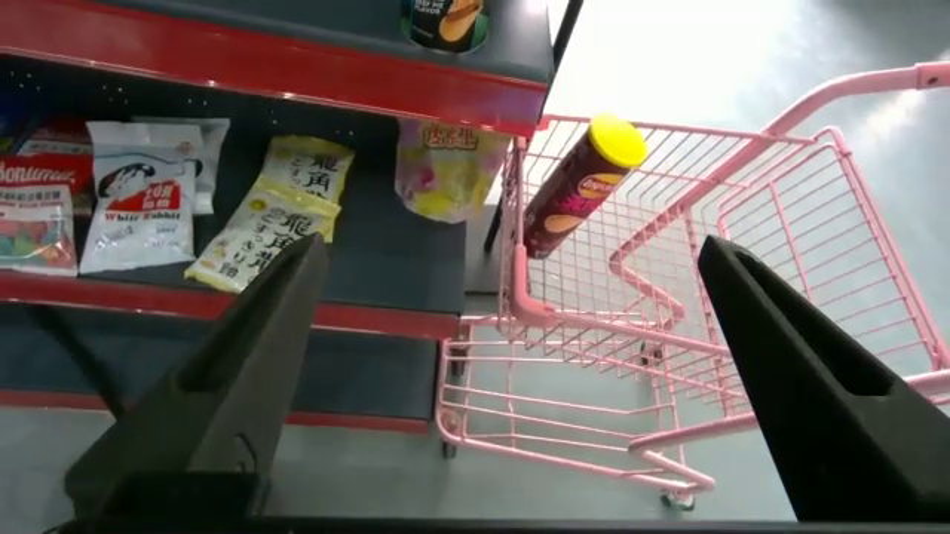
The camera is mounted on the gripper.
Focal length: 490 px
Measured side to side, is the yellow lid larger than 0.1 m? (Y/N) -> N
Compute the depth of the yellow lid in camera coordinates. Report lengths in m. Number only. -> 0.491
